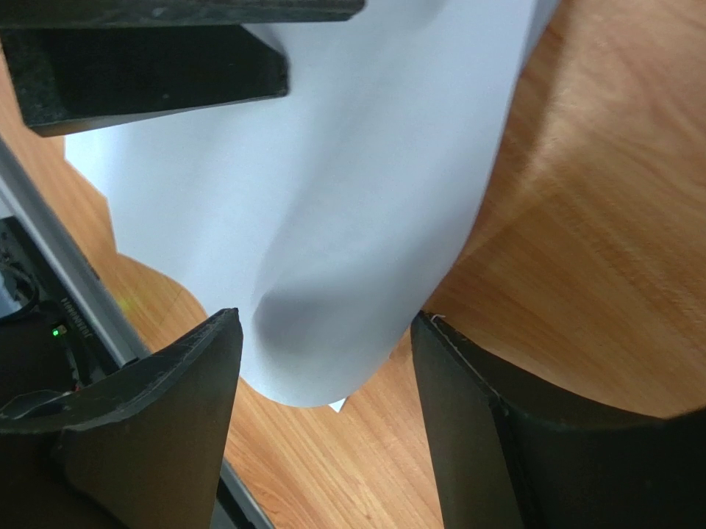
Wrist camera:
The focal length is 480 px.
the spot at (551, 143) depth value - 11.4 centimetres.
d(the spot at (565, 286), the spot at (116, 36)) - 14.0 centimetres.
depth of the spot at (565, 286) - 12.3 centimetres.
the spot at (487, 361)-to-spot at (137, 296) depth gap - 16.5 centimetres.
